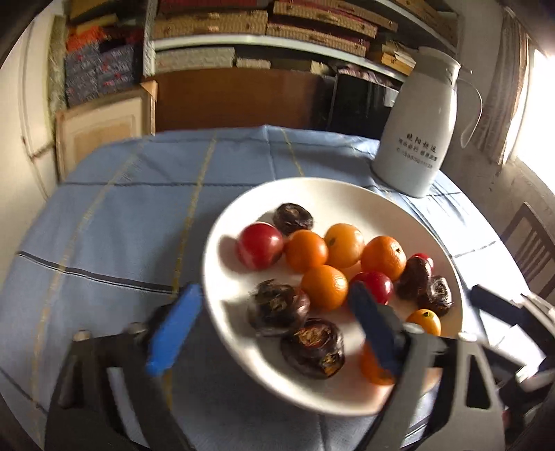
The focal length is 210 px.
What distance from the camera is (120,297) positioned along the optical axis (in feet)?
0.487

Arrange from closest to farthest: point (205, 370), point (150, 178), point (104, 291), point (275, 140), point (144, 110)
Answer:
1. point (205, 370)
2. point (104, 291)
3. point (150, 178)
4. point (275, 140)
5. point (144, 110)

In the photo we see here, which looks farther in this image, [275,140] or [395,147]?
[275,140]

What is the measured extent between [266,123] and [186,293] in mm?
1049

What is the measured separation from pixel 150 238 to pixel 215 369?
0.494 ft

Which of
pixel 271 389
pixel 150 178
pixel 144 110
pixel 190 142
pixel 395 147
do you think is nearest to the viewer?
pixel 271 389

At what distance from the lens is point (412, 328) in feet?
0.220

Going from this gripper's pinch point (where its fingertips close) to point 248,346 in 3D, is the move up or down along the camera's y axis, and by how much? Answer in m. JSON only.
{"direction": "down", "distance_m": 0.037}

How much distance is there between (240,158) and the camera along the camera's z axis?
355 mm

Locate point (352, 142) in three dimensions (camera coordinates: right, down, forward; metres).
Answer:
(0.199, -0.219, 0.487)

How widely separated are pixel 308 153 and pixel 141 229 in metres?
0.328

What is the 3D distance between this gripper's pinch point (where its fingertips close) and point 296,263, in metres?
0.047

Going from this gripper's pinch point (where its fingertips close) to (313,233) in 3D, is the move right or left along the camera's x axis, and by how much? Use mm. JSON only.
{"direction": "right", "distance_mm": 33}

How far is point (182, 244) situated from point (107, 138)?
40.08 inches

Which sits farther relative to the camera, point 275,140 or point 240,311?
point 275,140

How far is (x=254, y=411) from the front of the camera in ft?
0.346

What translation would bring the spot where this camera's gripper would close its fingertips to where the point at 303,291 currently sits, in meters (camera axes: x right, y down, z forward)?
(0.020, 0.008, 0.007)

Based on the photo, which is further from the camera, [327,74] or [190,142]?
[327,74]

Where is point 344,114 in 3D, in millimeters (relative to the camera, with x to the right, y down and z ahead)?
(356, -578, 931)

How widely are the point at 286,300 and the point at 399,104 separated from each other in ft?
1.275

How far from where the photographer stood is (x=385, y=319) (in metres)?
0.074

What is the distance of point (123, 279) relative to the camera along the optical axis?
0.162 m

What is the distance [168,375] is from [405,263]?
8.60 inches

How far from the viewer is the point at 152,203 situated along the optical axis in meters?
0.243

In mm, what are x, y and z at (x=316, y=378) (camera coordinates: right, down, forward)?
(26, 94, 108)

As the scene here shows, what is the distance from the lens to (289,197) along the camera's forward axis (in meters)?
0.241

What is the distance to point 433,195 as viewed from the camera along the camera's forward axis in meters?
0.378
